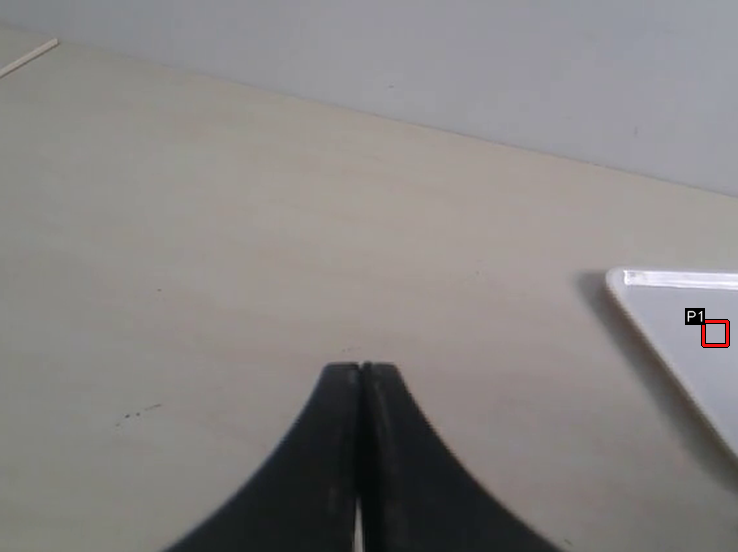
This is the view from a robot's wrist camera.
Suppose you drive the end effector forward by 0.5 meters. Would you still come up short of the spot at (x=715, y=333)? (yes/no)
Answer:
no
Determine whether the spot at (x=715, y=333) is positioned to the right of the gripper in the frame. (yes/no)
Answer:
yes
